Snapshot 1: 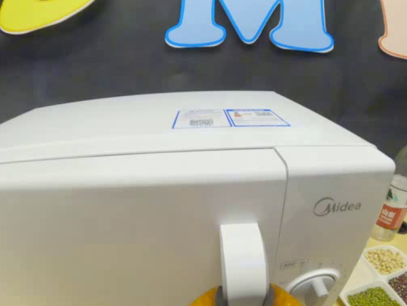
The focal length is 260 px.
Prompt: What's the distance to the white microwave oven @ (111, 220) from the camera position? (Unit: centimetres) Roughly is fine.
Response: 13

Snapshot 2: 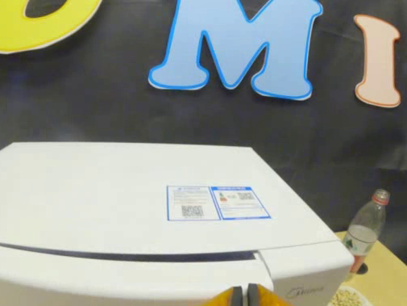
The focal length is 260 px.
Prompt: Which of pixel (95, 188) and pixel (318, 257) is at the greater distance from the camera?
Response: pixel (95, 188)

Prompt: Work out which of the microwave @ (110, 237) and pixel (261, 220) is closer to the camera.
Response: microwave @ (110, 237)

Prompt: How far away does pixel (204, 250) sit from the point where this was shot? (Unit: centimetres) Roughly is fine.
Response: 16

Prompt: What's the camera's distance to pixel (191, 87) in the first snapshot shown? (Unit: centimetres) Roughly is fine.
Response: 50

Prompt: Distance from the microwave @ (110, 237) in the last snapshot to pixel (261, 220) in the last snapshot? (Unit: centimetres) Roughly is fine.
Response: 12

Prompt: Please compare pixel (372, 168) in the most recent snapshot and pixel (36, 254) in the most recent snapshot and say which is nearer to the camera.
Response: pixel (36, 254) in the most recent snapshot

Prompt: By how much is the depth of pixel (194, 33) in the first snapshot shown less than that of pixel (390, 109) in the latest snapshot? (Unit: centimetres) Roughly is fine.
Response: 10

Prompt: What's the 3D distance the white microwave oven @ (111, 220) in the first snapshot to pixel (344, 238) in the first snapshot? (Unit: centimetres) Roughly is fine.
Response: 14

